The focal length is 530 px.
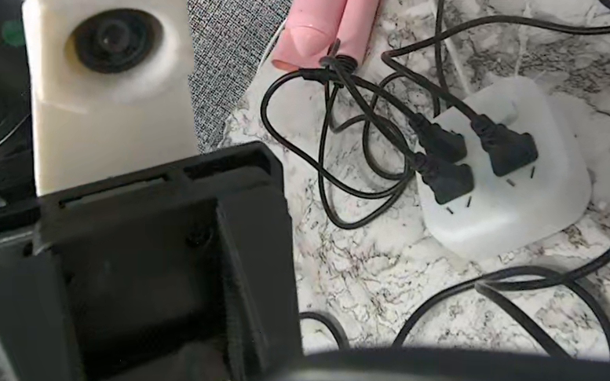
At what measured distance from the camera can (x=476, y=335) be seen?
0.358 meters

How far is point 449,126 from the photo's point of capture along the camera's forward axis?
1.286 ft

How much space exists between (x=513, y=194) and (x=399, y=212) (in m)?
0.116

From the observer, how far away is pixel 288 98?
2.114ft

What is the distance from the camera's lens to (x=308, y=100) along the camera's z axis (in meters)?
0.604

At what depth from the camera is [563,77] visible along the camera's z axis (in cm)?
37.8

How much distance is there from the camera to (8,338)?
0.121 metres

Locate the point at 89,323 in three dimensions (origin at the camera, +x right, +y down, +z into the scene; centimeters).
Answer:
(-5.6, 3.1, 13.8)

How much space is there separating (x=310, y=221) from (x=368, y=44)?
0.188m

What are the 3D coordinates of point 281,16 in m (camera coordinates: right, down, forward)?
(-0.039, -0.256, 0.794)

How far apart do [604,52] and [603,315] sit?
16.0cm

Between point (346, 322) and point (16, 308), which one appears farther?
point (346, 322)

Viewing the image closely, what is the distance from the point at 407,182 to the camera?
0.438 metres

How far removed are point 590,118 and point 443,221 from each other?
109mm

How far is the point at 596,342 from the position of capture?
30.7cm

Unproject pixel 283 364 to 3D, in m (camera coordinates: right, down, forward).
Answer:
(-0.003, 0.021, 0.075)

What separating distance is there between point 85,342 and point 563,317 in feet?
0.888

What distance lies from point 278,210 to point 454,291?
24.3 centimetres

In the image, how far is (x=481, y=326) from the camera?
35.6 cm
